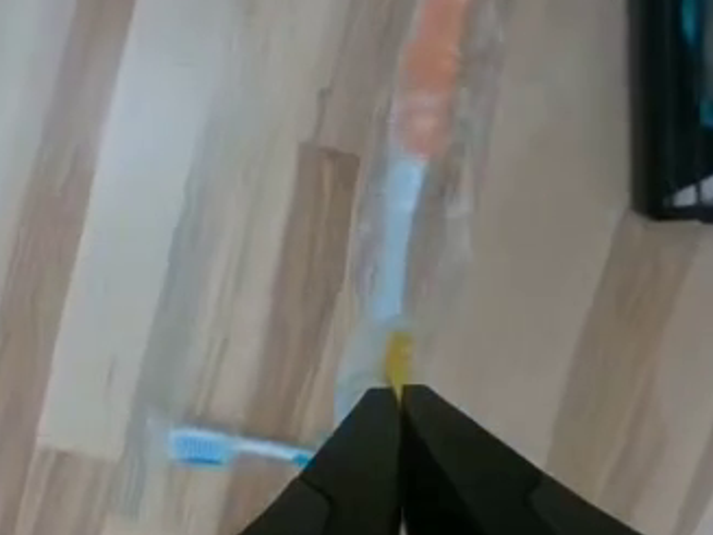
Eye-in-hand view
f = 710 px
| distance camera to the spot at pixel 262,398 | 14.4 inches |
| distance camera to the spot at pixel 20,333 | 13.6 inches |
| distance camera to the spot at pixel 672,326 | 15.1 inches |
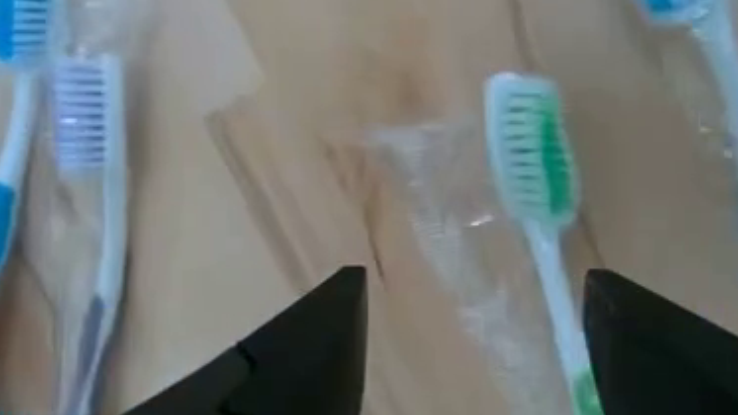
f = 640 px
| distance camera to the wrapped green toothbrush near 535,202 | 5.1 inches |
| distance camera to the spot at pixel 175,251 | 6.9 inches |
| distance camera to the spot at pixel 378,222 | 6.0 inches |
